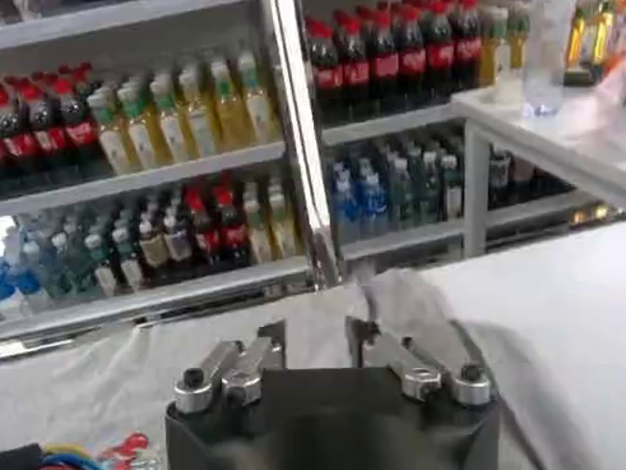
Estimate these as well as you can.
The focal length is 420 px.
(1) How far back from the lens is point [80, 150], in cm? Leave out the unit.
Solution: 100.9
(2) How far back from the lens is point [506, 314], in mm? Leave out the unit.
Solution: 323
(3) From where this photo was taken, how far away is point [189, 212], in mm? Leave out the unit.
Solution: 1160
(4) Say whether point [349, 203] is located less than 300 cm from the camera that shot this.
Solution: Yes.
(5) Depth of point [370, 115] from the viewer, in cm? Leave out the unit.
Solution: 108.0
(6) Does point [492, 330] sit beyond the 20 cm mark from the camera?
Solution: Yes.
